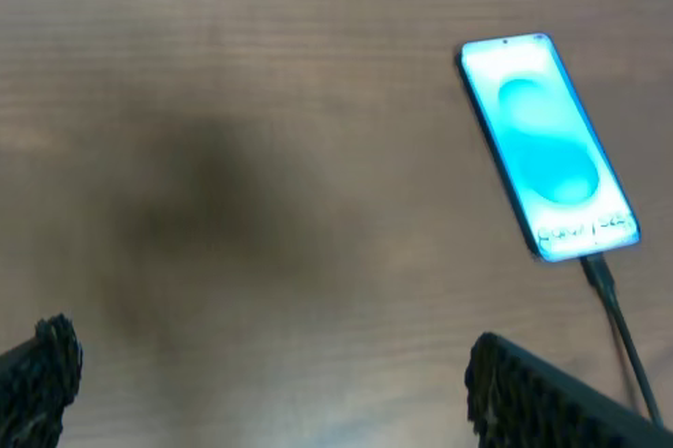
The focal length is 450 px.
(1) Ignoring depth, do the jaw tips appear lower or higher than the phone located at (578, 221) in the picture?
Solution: lower
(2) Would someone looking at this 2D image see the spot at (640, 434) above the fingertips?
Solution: no
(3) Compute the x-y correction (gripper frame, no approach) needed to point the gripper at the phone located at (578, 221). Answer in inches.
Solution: right 7.7 inches, down 2.5 inches
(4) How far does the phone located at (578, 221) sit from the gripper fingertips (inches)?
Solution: 10.7 inches
